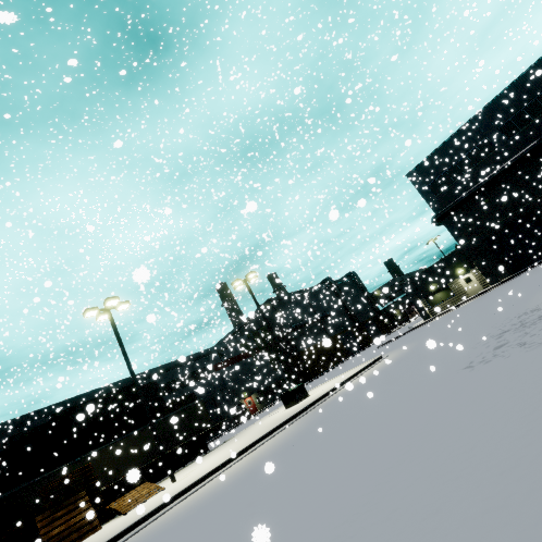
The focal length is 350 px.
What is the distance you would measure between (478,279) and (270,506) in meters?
37.2

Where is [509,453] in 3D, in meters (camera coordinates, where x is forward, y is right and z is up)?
(3.73, 2.56, -1.96)

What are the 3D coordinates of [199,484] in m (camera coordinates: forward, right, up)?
(13.11, -2.70, -8.12)

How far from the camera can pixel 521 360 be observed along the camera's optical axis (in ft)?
22.0

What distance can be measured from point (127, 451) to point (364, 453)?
22.8m

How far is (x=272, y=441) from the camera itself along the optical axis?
14.5 metres

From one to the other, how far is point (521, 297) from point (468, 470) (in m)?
15.3

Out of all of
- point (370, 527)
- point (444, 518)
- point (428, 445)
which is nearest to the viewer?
point (444, 518)

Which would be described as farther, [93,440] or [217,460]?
[93,440]

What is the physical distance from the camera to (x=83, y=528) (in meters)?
15.5

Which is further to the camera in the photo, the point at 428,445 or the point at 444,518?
the point at 428,445

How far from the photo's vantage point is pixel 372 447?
645cm

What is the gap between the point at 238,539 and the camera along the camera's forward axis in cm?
562

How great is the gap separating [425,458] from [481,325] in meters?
11.4

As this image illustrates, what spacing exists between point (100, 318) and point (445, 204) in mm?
35065

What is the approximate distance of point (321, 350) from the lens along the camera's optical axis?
2532 inches

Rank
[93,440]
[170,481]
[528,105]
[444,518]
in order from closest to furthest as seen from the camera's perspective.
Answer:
1. [444,518]
2. [170,481]
3. [93,440]
4. [528,105]

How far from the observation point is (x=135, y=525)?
11.4 metres

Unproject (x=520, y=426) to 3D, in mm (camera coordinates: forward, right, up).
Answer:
(4197, 3005, -1873)

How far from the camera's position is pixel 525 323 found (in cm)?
994

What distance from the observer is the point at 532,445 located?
3.63 m

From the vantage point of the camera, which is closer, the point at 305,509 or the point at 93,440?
the point at 305,509

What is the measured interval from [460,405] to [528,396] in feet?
4.40
